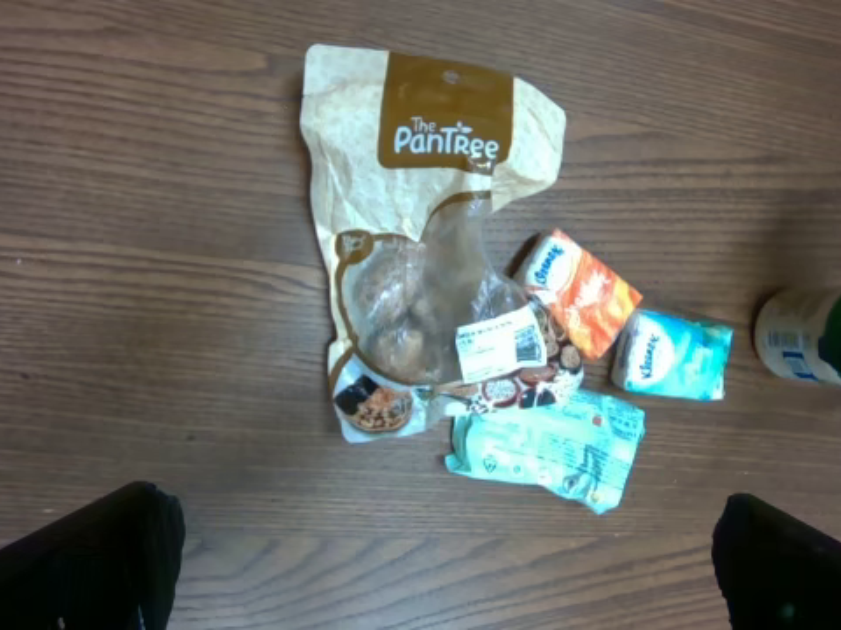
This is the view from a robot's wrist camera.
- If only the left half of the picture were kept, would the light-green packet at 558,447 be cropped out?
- Yes.
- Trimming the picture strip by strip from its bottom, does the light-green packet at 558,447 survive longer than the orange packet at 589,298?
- No.
